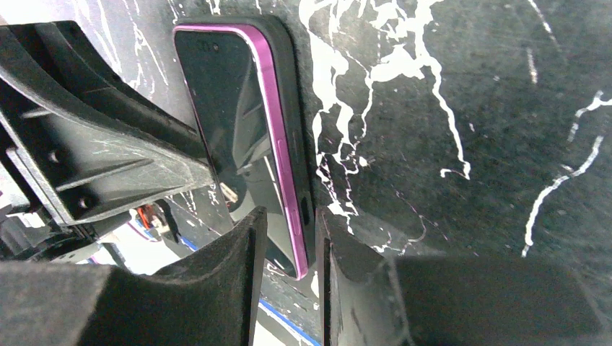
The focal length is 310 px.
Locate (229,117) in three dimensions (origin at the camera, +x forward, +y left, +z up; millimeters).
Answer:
(151, 37, 28)

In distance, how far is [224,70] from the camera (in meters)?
0.135

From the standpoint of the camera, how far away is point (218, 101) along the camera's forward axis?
150 millimetres

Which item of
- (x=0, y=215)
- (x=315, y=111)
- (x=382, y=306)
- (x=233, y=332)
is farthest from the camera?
(x=0, y=215)

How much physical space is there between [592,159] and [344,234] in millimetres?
74

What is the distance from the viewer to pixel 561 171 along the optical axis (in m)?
0.093

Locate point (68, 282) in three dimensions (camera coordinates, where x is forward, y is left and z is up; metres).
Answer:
(0.033, 0.025, -0.011)

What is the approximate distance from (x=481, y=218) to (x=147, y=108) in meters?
0.189

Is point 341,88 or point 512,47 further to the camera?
point 341,88

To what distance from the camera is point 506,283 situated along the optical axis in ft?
0.108

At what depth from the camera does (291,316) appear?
292mm

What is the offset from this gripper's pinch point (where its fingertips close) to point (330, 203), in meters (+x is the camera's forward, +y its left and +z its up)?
(0.019, -0.021, 0.003)

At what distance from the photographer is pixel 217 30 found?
0.412 ft

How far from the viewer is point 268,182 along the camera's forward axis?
0.513 ft

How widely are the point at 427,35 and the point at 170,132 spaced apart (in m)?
0.159

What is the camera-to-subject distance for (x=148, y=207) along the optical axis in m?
0.392

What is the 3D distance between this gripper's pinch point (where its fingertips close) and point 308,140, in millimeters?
37

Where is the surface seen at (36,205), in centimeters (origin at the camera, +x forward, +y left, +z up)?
(16.7, 14.6, -1.6)

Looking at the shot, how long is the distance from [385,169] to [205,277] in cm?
9.2

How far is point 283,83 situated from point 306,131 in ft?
0.097

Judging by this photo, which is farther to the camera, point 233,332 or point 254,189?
point 254,189

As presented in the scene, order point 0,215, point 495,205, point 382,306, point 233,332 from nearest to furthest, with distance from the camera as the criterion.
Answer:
point 382,306 → point 233,332 → point 495,205 → point 0,215

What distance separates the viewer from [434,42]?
9.7 cm

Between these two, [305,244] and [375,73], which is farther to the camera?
[305,244]

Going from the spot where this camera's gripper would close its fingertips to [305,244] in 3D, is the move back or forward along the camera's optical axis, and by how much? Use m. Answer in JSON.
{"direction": "forward", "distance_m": 0.031}

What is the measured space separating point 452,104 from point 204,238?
29.1 cm

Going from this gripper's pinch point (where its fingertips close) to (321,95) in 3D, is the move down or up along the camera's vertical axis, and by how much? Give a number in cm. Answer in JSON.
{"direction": "up", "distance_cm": 5.2}
